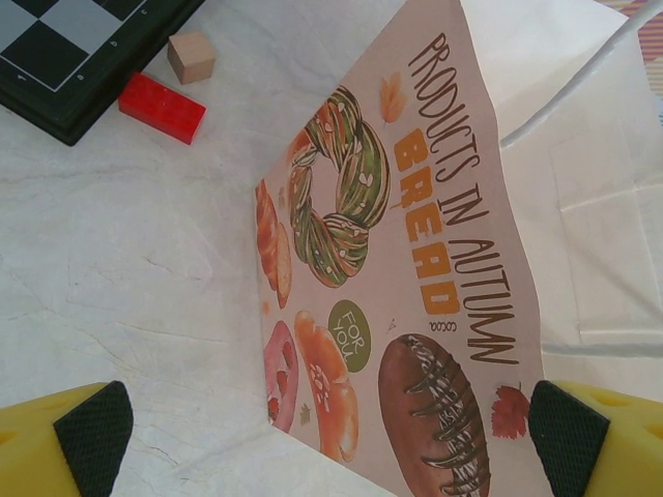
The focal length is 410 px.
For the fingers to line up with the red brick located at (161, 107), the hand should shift 5.5 in to the left.
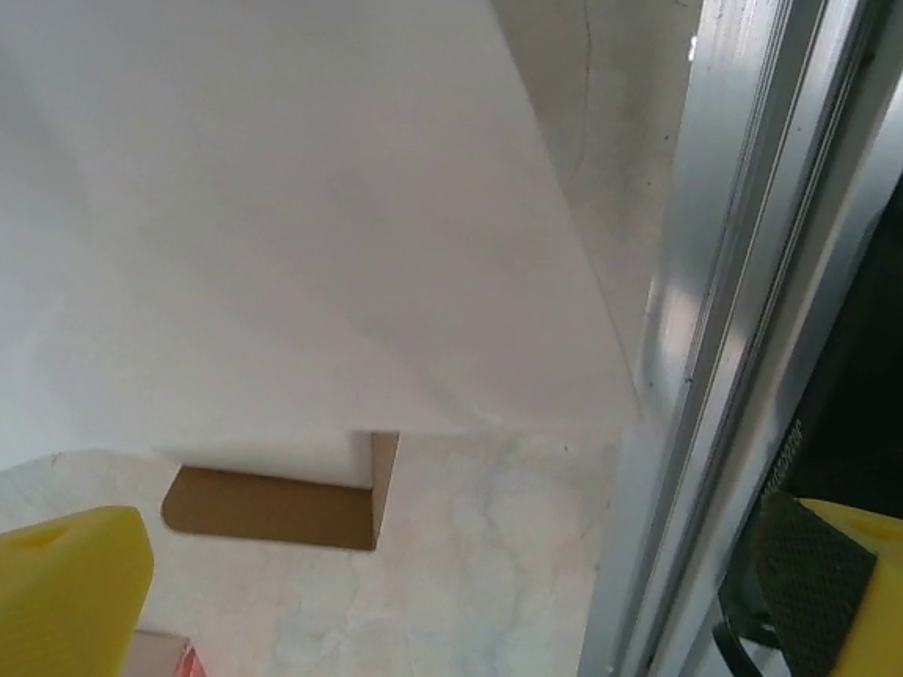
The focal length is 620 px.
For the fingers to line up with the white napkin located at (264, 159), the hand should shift 1.1 in to the left.
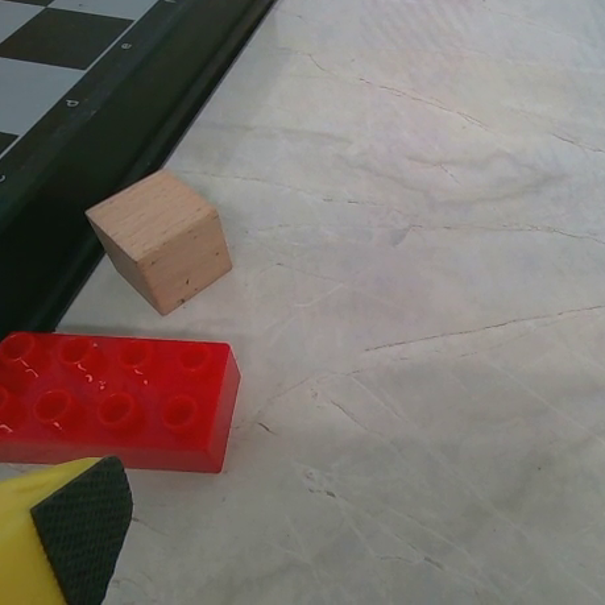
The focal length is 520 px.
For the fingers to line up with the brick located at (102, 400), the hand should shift 2.9 in to the left.
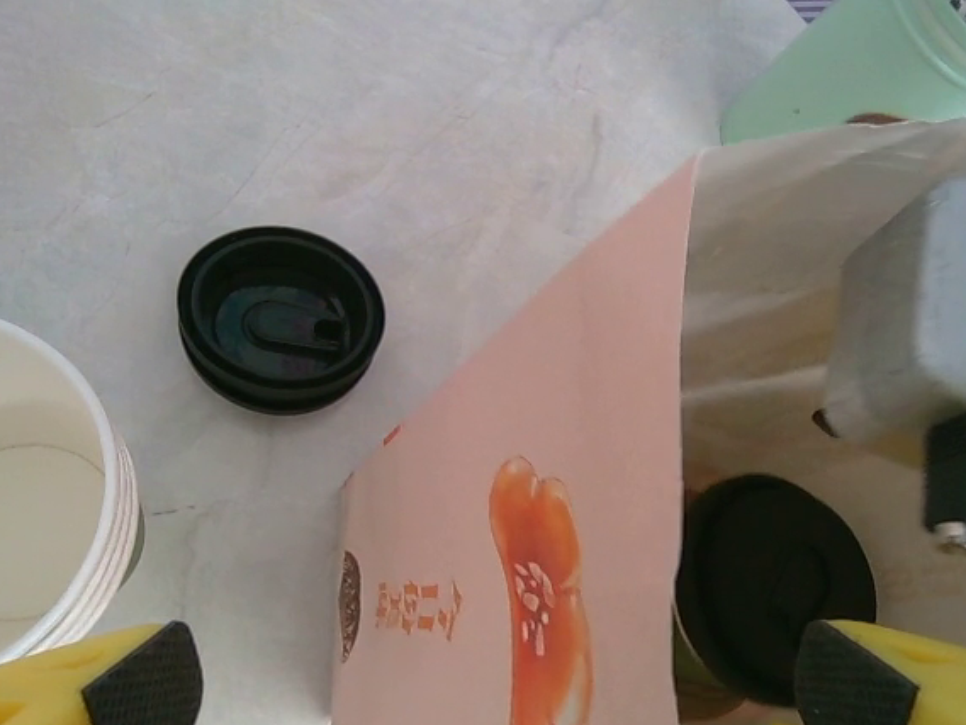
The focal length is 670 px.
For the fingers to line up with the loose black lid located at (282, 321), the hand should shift 3.9 in to the left.
